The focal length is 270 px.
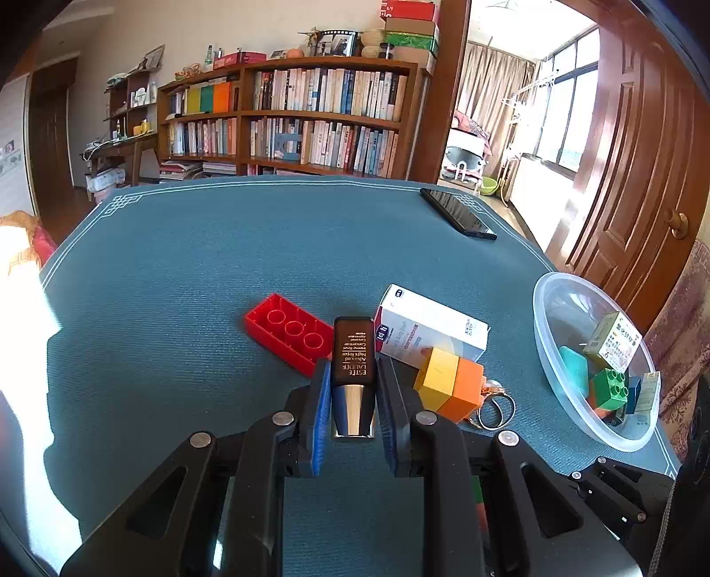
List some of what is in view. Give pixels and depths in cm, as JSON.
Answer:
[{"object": "brown serum bottle", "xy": [353, 355], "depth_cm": 11.9}]

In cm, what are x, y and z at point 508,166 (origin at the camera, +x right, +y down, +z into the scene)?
(253.8, -209.5, 348.7)

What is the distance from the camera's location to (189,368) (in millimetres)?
158

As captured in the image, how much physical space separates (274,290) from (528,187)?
160.47 inches

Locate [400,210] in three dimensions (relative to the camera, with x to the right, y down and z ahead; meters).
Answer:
(0.077, -0.132, 0.397)

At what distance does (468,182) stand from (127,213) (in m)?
3.171

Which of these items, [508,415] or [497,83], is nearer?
[508,415]

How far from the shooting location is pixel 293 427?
7.6 centimetres

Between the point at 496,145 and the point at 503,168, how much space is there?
461mm

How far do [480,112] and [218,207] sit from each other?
192.98 inches

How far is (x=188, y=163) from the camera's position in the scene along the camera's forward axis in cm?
132.9

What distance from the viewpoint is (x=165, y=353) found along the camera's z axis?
161 millimetres

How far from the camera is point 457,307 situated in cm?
24.3

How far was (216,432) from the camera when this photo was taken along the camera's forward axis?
13.1cm

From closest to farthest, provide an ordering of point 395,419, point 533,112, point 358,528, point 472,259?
point 395,419
point 358,528
point 472,259
point 533,112

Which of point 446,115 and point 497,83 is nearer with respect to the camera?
point 446,115

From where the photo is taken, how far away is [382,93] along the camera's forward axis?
0.861 m

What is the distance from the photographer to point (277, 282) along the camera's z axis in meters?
0.235
